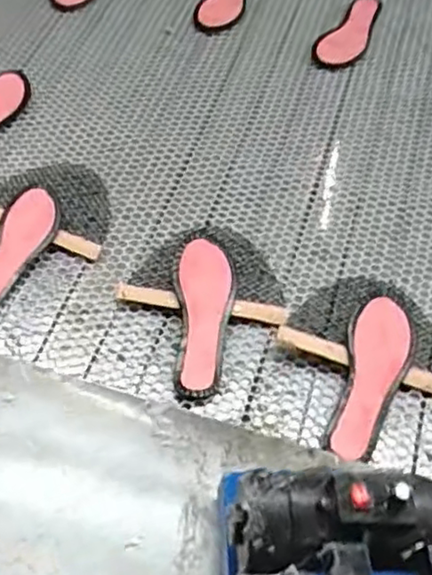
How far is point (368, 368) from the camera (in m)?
0.782
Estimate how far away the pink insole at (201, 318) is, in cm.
84.0
